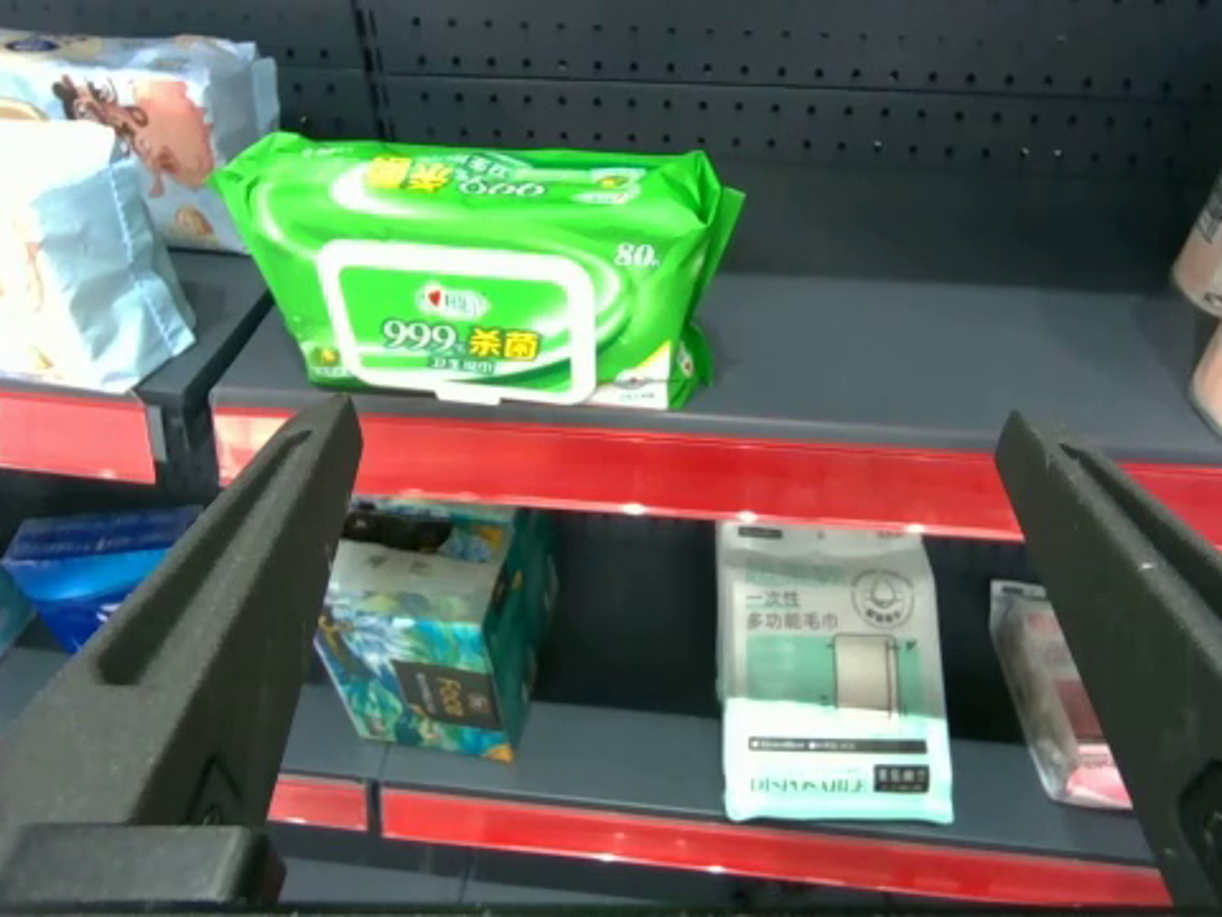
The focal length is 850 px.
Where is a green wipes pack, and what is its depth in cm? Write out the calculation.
Pixel: (482, 268)
Edge pixels: (468, 397), (479, 148)
Apparent span = sqrt((479 - 468)^2 + (397 - 148)^2) = 249 px
Physical span ≈ 10.4 cm
Depth = focal length * physical span / apparent span = 850 * 10.4 / 249 = 35.5 cm
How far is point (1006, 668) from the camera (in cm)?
74.3
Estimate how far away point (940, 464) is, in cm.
37.4
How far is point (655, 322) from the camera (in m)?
0.347
